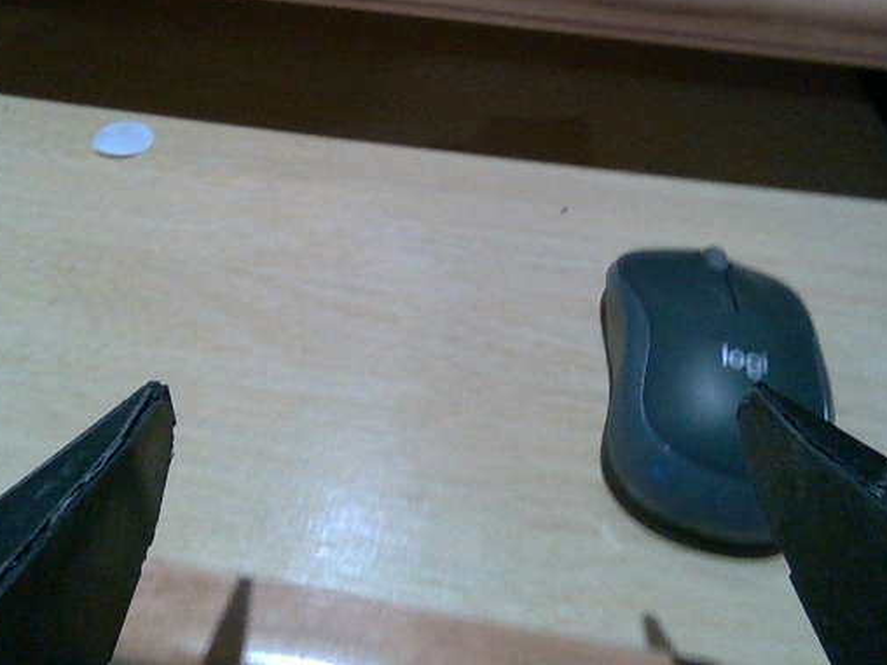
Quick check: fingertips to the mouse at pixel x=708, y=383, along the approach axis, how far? around 2.2 inches
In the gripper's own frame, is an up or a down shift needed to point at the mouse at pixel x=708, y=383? down
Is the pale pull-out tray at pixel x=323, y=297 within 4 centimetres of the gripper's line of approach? no
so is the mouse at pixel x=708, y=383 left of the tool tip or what no
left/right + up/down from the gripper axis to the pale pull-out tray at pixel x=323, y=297 1.2 inches to the left, 2.4 inches down
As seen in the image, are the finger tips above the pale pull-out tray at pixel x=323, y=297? no
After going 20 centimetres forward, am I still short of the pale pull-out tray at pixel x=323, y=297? no
